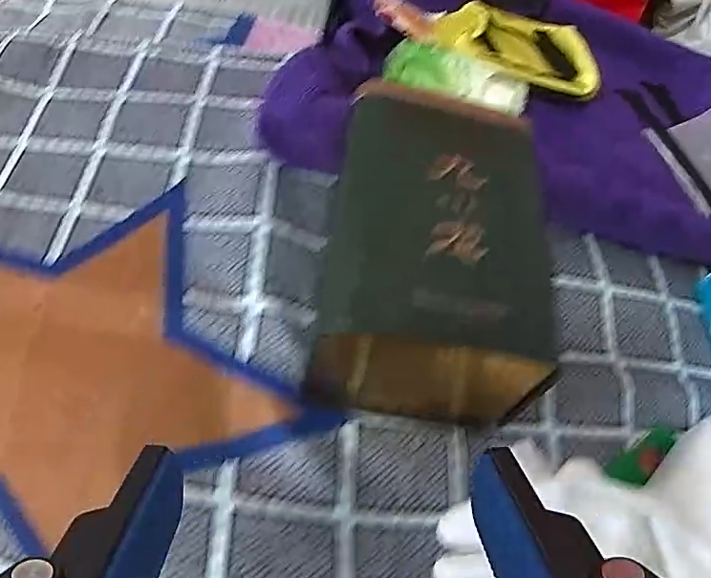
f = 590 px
Prompt: What's farther from the viewpoint: pixel (463,203) or pixel (270,139)? Answer in JSON.
Response: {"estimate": "pixel (270,139)"}

Prompt: Looking at this photo, is pixel (670,303) farther from the camera than pixel (249,479)? Answer in JSON.
Response: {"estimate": true}

Prompt: In terms of distance to the camera, which is greater: pixel (677,57) or pixel (72,63)? Answer in JSON.
Response: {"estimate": "pixel (677,57)"}

